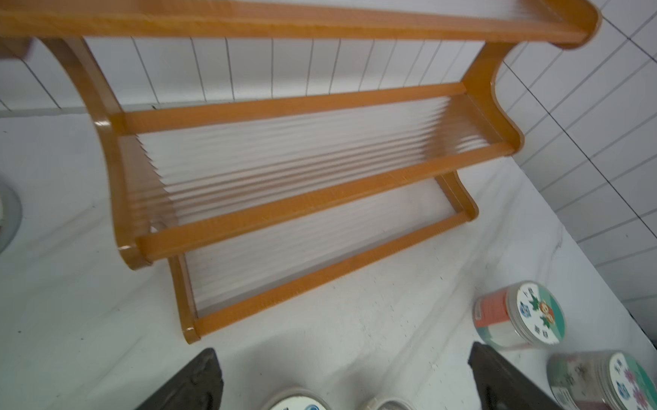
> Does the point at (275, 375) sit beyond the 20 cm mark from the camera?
yep
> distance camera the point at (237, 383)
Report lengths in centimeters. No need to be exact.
29
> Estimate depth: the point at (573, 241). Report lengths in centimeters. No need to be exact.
54
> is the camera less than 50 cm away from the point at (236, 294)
yep
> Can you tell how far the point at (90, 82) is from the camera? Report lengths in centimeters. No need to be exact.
18
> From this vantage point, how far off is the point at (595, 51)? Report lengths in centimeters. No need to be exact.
51
